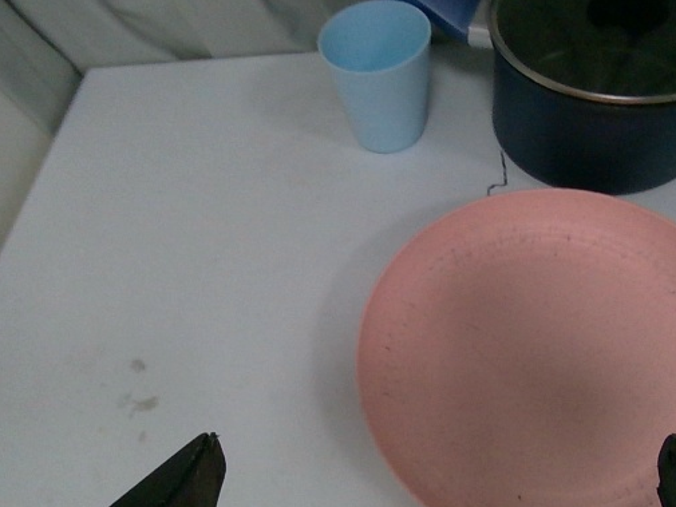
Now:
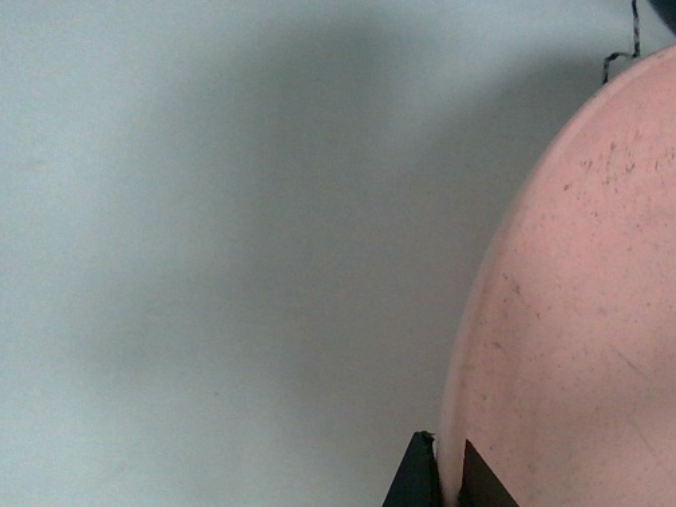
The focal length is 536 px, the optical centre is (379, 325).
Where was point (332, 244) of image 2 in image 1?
[340, 291]
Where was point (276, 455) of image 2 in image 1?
[309, 388]
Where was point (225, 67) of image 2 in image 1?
[294, 222]
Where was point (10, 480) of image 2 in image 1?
[187, 404]
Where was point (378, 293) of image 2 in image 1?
[362, 312]
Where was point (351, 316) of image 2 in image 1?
[348, 323]
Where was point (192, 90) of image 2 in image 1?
[279, 233]
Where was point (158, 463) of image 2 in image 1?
[253, 394]
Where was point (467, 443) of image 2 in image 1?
on the gripper
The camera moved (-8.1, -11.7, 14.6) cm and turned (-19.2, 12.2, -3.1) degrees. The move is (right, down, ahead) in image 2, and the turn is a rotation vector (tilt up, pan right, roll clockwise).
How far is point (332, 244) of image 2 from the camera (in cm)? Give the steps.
In image 1: (340, 291)
Lens distortion: small
Corrected for the turn = (340, 291) rotated by (19.2, -12.2, 3.1) degrees = (219, 87)
Shift in y = 87 − 244 = -157 px
Pixels from centre = 87 − 325 = -238 px
Depth = (focal length × move down − pixels from centre × move ahead) / shift = (536 × (-11.7) − (-238) × 14.6) / (-157) = (-6271.2 − (-3474.8)) / (-157) = -2796.4 / (-157) = 17.8 cm
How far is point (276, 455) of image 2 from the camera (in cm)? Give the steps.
In image 1: (309, 388)
Lens distortion: small
Corrected for the turn = (309, 388) rotated by (19.2, -12.2, 3.1) degrees = (186, 197)
Shift in y = 197 − 455 = -258 px
Pixels from centre = 197 − 325 = -128 px
Depth = (focal length × move down − pixels from centre × move ahead) / shift = (536 × (-11.7) − (-128) × 14.6) / (-258) = (-6271.2 − (-1868.8)) / (-258) = -4402.4 / (-258) = 17.1 cm
